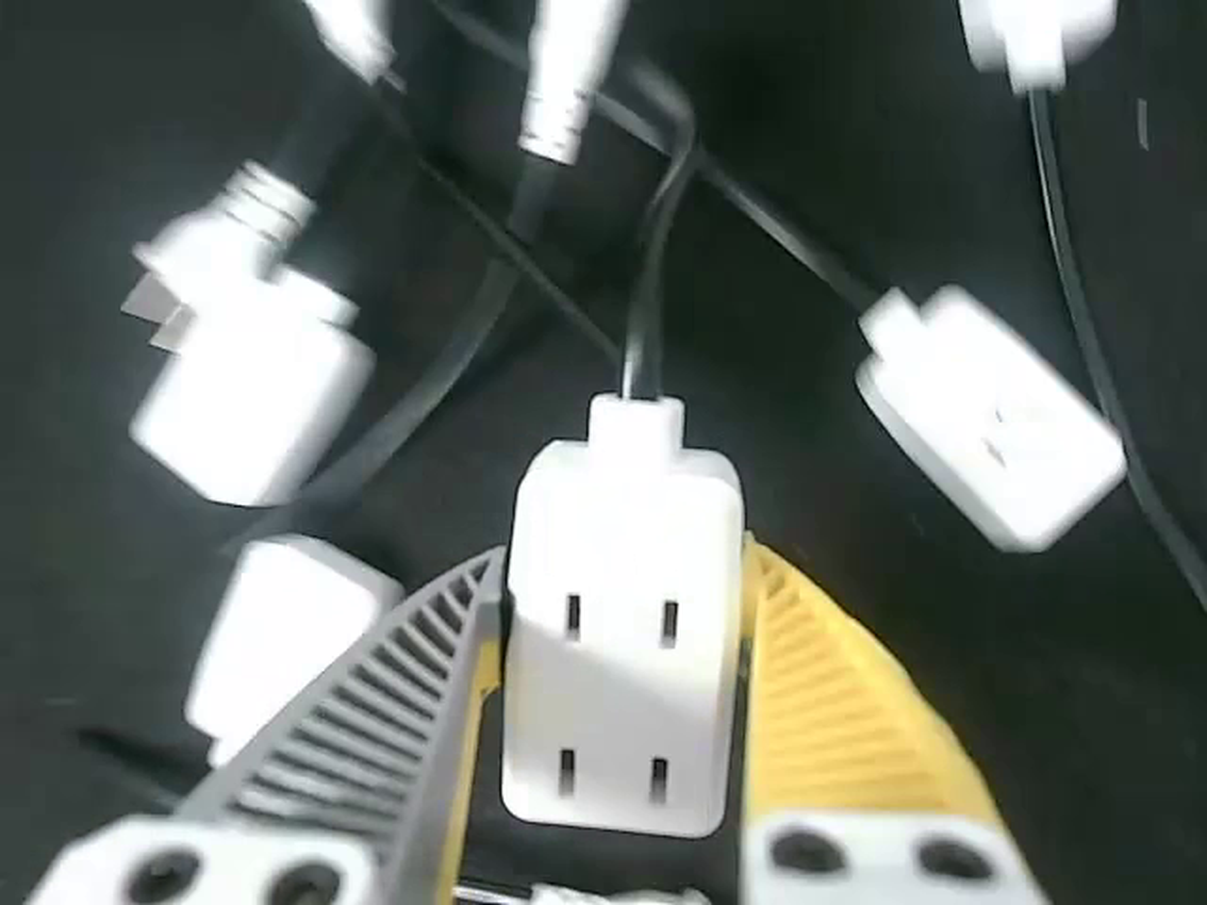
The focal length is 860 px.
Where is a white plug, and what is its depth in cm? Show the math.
Location: (627, 542)
Edges: (613, 829), (634, 401)
Apparent span = √((634 - 613)² + (829 - 401)²) = 429 px
Physical span ≈ 6.2 cm
Depth = focal length × physical span / apparent span = 860 × 6.2 / 429 = 12.4 cm
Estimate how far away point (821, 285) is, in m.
0.213
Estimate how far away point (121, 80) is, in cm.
24.1
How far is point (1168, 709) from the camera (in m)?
0.196
